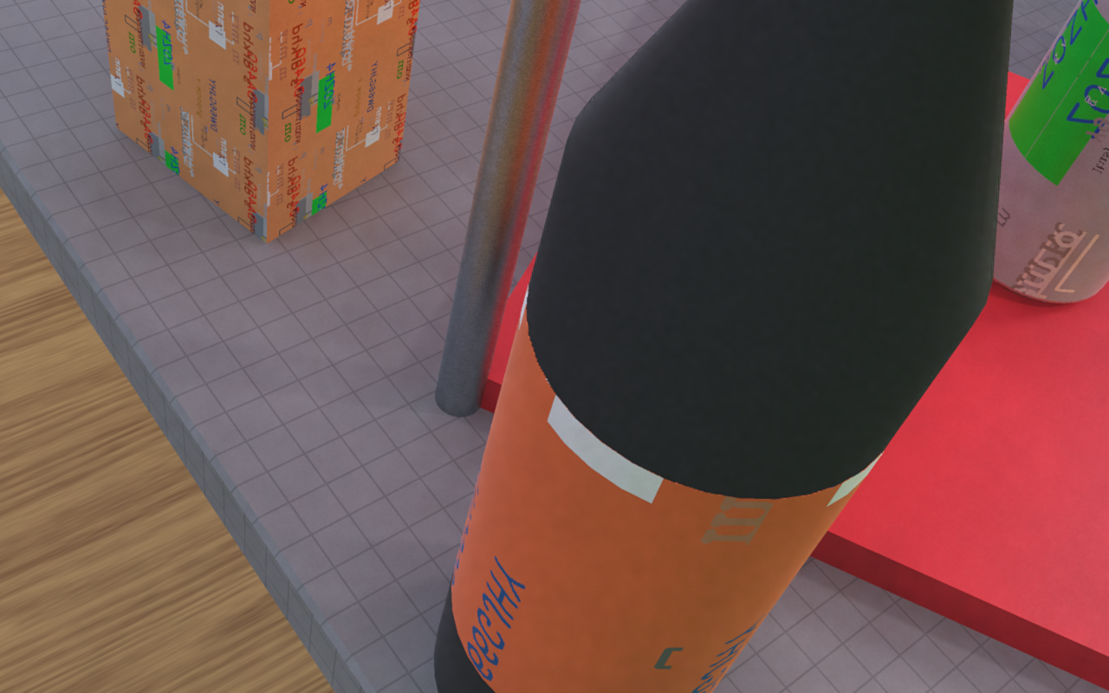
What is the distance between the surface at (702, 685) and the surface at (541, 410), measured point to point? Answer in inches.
roughly 3.8 inches
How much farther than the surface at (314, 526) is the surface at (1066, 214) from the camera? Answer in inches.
2.8 inches farther.
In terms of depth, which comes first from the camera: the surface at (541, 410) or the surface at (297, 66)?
The nearer one is the surface at (541, 410).
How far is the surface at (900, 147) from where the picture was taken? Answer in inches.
That's 6.4 inches.
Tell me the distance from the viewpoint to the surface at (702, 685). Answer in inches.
Maybe 10.9 inches.
